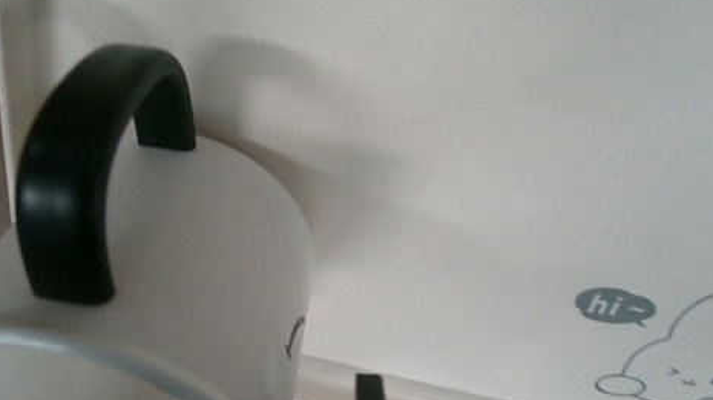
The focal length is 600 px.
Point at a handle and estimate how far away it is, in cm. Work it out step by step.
Location: (121, 81)
Edge pixels: (30, 285), (159, 51)
Apparent span = √((159 − 30)² + (285 − 51)²) = 267 px
True span ≈ 5.4 cm
Depth = focal length × true span ÷ apparent span = 600 × 5.4 ÷ 267 = 12.1 cm
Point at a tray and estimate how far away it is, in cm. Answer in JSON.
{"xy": [517, 55], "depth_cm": 15.3}
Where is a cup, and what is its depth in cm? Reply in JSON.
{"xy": [57, 351], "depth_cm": 10.6}
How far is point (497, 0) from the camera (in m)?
0.145
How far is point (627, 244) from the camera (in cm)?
18.5
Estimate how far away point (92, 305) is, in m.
0.113
